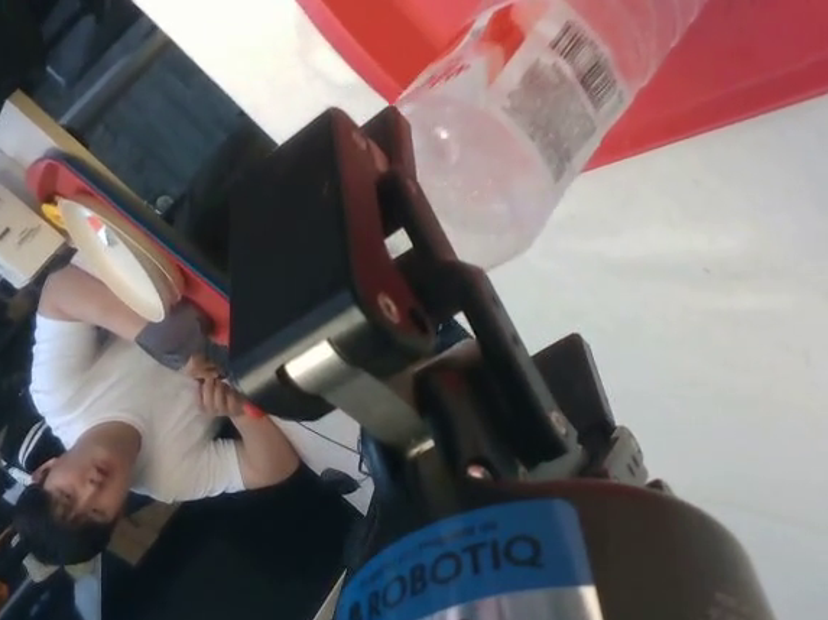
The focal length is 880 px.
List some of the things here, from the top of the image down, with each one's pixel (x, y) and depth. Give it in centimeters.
- red plastic tray: [740, 59]; 38.3 cm
- clear plastic bottle: [505, 122]; 26.1 cm
- red plastic tray: [52, 177]; 127.4 cm
- white plate: [110, 246]; 131.9 cm

